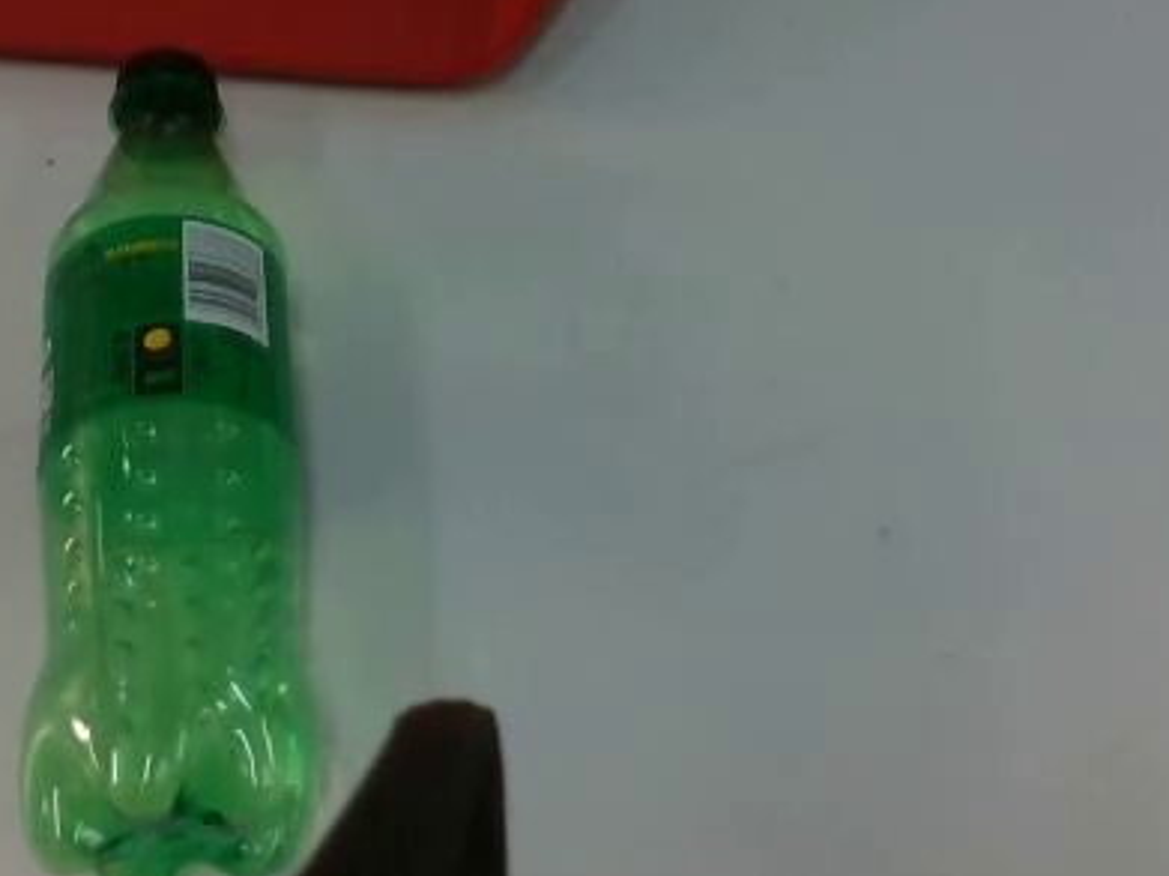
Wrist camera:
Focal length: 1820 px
Q: What's the grasp width for the black cap in inches? Leave out the unit.
A: 1.1
Q: Along the viewing direction, how far away is the black cap in inches? Leave out the unit.
A: 20.3
